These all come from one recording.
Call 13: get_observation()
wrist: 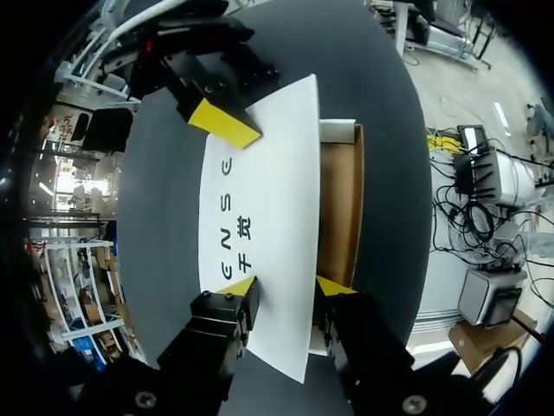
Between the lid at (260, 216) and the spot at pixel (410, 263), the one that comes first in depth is the lid at (260, 216).
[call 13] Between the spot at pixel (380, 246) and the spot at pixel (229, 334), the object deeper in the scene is the spot at pixel (380, 246).
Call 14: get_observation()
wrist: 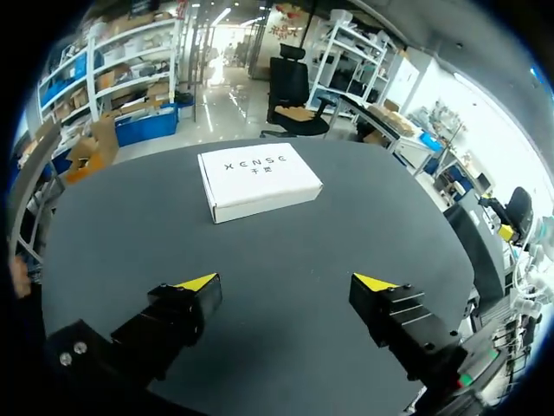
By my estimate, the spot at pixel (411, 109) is 297.5 cm from the camera.
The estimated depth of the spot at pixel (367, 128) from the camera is 239.4 cm.
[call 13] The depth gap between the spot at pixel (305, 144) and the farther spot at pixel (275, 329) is 2.0 cm.
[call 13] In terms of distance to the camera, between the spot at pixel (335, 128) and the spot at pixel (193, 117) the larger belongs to the spot at pixel (335, 128).
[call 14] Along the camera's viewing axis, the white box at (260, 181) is 30.4 cm out.
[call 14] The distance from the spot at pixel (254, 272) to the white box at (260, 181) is 15.0 cm.
